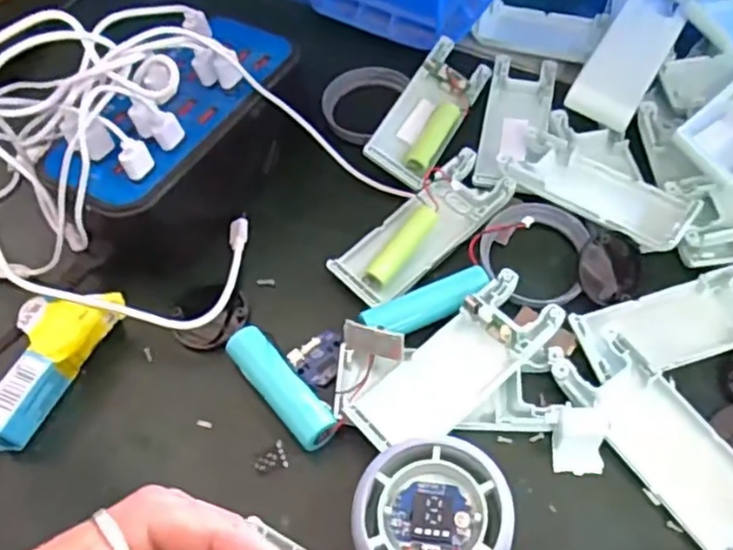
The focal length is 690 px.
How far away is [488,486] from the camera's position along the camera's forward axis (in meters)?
0.249

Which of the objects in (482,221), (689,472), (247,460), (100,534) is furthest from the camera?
(482,221)

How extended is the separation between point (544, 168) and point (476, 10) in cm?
14.6

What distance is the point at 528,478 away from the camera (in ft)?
0.988

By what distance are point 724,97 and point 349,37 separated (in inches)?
9.87

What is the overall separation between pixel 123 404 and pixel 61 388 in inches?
1.13

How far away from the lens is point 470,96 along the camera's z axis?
41.9 centimetres

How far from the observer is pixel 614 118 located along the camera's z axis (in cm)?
38.8

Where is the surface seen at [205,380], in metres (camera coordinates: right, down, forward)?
(-0.078, 0.051, 0.341)

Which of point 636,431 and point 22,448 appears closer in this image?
point 636,431

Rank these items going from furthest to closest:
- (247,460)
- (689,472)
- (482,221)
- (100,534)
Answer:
(482,221)
(247,460)
(689,472)
(100,534)

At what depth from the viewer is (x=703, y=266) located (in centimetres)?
34.1

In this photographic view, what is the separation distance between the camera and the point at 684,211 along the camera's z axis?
1.126ft

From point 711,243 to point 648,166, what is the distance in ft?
0.198

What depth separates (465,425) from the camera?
30.3 cm

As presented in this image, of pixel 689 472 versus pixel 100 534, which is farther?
pixel 689 472

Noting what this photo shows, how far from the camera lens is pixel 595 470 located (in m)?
0.298

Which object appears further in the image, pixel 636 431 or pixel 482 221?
pixel 482 221

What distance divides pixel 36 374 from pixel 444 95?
0.877ft

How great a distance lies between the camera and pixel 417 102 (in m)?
0.411

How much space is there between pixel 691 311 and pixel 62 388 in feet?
1.007

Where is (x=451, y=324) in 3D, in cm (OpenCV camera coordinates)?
(4.1, 2.4, 32.9)

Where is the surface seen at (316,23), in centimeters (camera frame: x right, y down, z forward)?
(-3.5, -17.7, 48.7)
